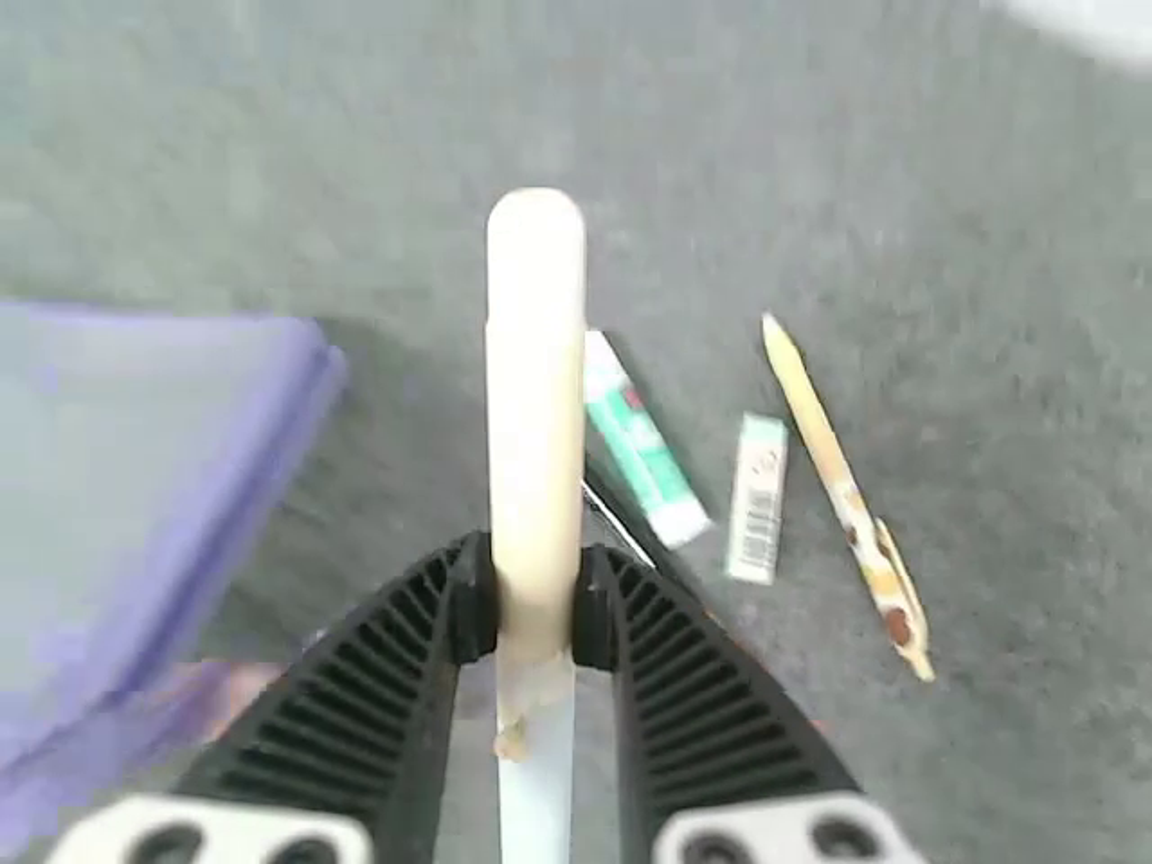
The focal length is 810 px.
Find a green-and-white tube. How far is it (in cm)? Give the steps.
Location: (639, 452)
Endpoints: (610, 452), (655, 427)
Span in pixels = √((655 − 610)² + (452 − 427)²) = 51 px
Real span ≈ 1.9 cm
Depth = focal length × real span / span in pixels = 810 × 1.9 / 51 = 30.2 cm
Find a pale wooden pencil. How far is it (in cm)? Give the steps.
Location: (837, 495)
Endpoints: (771, 314), (932, 680)
Span in pixels = √((932 − 771)² + (680 − 314)²) = 400 px
Real span ≈ 14.9 cm
Depth = focal length × real span / span in pixels = 810 × 14.9 / 400 = 30.2 cm
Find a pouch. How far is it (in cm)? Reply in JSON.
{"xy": [126, 468], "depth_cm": 29.9}
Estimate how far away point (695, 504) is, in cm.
29.5
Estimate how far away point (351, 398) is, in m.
0.310
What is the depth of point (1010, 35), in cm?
34.5
